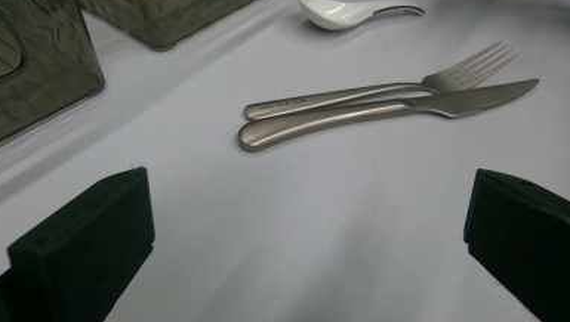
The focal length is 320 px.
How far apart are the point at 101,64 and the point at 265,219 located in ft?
0.49

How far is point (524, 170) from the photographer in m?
0.19

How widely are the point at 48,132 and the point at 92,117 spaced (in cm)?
2.3

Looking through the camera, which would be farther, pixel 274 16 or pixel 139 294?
pixel 274 16

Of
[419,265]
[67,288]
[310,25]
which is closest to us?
[67,288]

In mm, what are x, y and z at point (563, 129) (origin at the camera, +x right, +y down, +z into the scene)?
(191, -22, 222)

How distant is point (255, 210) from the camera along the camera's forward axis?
15.6 centimetres

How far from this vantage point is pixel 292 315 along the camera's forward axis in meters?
0.13

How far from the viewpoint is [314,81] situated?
22.0cm

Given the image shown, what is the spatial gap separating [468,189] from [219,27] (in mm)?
204

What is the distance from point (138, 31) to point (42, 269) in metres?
0.20

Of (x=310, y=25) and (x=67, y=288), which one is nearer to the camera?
(x=67, y=288)

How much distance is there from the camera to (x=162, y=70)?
20.8 cm

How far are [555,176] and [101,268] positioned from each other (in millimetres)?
240

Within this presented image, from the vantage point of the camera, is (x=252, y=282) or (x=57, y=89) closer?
(x=252, y=282)

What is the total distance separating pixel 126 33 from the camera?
0.740 feet

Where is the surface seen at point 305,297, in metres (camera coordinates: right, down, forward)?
(0.009, 0.057, 0.135)

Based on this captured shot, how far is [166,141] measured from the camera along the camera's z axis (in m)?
0.17

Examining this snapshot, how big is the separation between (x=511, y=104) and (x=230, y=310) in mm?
235

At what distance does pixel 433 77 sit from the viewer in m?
0.24

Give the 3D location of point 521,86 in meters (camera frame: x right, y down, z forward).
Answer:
(0.176, -0.055, 0.239)

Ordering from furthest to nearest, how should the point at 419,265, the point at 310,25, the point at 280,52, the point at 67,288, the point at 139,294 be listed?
the point at 310,25 → the point at 280,52 → the point at 419,265 → the point at 139,294 → the point at 67,288

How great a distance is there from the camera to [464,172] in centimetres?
18.8
